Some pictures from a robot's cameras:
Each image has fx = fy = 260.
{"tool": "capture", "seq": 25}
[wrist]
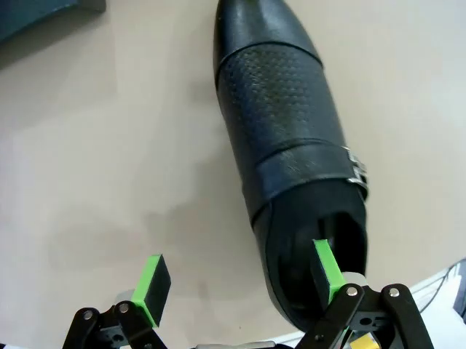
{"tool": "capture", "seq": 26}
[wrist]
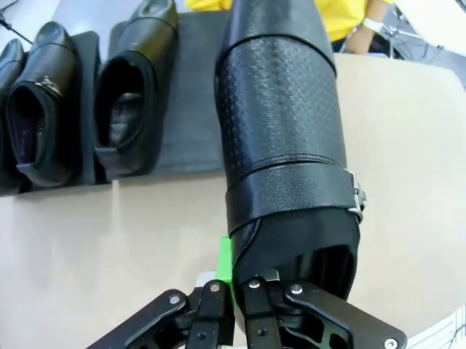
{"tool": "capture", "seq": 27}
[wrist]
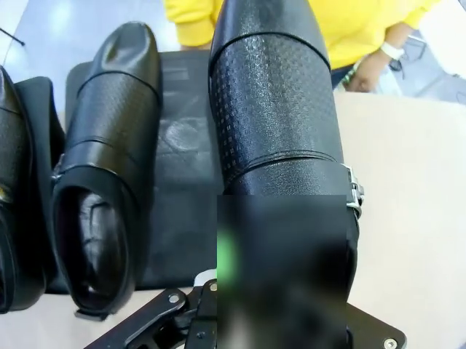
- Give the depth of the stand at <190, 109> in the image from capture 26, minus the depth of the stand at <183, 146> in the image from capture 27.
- 84 millimeters.
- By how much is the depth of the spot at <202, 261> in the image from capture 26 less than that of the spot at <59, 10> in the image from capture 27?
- 852 millimeters.
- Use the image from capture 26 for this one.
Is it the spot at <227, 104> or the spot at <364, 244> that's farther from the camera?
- The spot at <364, 244>.
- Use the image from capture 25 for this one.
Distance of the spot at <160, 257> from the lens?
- 131 millimeters.
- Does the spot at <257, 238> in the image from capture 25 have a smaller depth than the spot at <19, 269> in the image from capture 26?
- Yep.
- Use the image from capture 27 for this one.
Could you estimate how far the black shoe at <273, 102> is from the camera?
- 122 millimeters.
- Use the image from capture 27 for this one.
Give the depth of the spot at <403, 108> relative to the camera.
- 440 millimeters.
